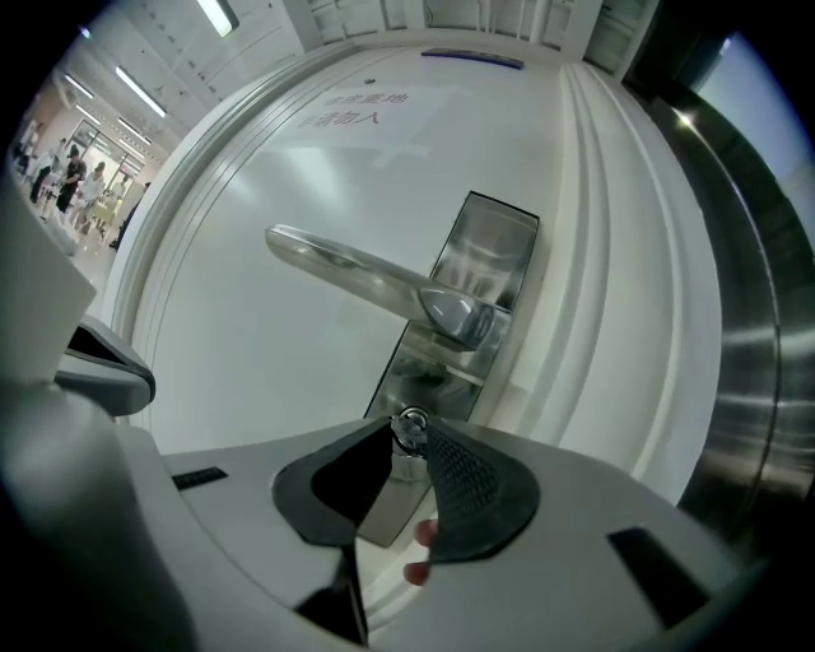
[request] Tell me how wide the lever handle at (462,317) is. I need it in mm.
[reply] 19 mm
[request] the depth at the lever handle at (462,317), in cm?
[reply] 7.4 cm
